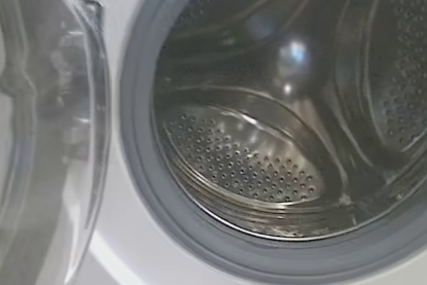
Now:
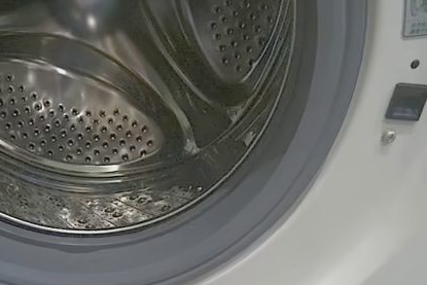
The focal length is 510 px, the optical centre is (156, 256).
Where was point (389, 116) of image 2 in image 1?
out of view
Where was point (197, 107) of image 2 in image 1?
[357, 167]
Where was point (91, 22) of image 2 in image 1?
[287, 88]
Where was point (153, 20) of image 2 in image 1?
[336, 92]
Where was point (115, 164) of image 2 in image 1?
[278, 202]
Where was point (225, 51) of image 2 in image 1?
[392, 125]
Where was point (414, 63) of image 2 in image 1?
out of view
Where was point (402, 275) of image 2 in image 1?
out of view
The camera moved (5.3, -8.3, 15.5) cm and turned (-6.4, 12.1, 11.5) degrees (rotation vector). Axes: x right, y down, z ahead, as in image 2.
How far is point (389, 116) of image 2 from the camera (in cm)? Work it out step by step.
In image 1: out of view, so can't triangulate
Depth by eye ≈ 31.5 cm
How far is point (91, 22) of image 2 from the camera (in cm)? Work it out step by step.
In image 1: (287, 88)
Lens distortion: small
Corrected for the turn = (287, 88) rotated by (6.4, -12.1, -11.5) degrees = (138, 15)
Shift in x = 138 - 91 = 47 px
Pixels from centre = 138 - 156 = -18 px
Depth = (focal length × move right - pixels from centre × move ahead) / shift = (510 × 5.3 - (-18) × 15.5) / 47 = (2703 - (-279)) / 47 = 2982 / 47 = 63.4 cm
